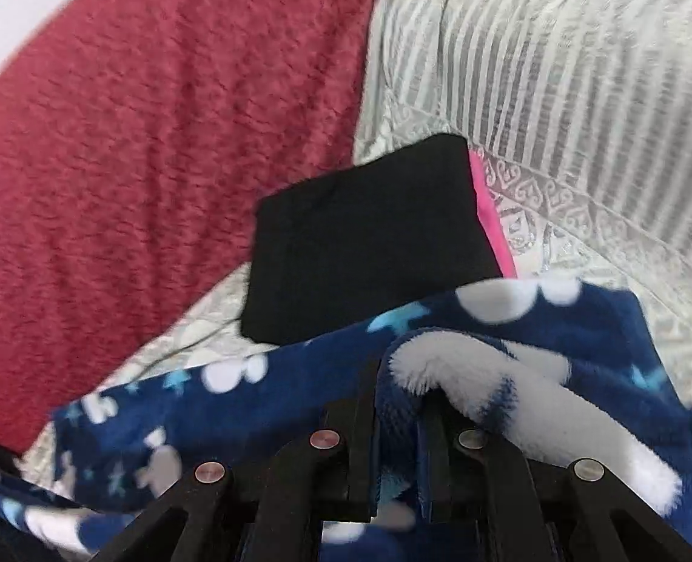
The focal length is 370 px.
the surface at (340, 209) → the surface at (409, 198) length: 7.7 cm
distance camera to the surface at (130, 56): 33.5 cm
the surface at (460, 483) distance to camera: 6.6 cm
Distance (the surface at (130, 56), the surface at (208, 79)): 11.2 cm
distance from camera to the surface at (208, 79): 37.8 cm
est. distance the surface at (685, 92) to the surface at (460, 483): 28.4 cm
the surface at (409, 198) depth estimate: 35.8 cm
